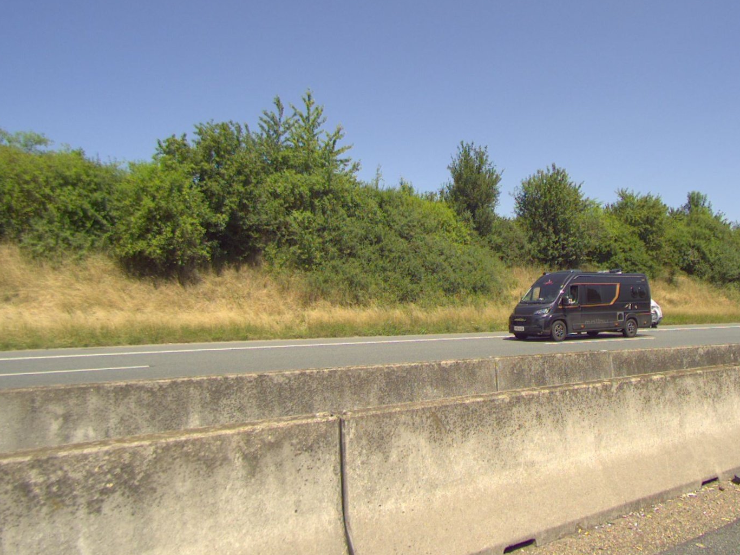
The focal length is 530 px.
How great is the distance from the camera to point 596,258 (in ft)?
134

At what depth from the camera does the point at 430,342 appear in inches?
652

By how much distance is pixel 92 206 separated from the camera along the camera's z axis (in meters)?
25.0

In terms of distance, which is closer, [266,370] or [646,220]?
[266,370]

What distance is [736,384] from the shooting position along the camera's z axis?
450 cm

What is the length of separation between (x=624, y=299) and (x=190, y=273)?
18.9 metres

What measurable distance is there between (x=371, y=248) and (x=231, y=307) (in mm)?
8336

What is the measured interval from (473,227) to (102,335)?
2319 cm

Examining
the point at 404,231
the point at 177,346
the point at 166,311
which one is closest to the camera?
the point at 177,346

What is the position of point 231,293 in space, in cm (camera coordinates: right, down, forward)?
(-616, 71, 2458)

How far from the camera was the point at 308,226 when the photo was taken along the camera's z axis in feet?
87.1

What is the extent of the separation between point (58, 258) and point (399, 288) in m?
15.0

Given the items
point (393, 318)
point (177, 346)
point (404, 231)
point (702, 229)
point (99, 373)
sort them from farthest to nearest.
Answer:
point (702, 229), point (404, 231), point (393, 318), point (177, 346), point (99, 373)

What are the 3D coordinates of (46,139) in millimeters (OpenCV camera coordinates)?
(-14440, -5927, 25285)

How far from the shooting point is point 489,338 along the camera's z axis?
58.8 feet

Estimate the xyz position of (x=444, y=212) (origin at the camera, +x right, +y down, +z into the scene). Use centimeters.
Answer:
(467, -389, 3303)

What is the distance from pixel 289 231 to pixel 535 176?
1892cm

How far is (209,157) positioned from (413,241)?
11.6m

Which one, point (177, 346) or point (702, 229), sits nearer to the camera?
point (177, 346)

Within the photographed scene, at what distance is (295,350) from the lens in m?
14.5

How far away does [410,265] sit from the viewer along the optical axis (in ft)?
92.9

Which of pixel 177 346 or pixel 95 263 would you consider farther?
pixel 95 263

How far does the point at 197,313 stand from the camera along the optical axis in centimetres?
1979
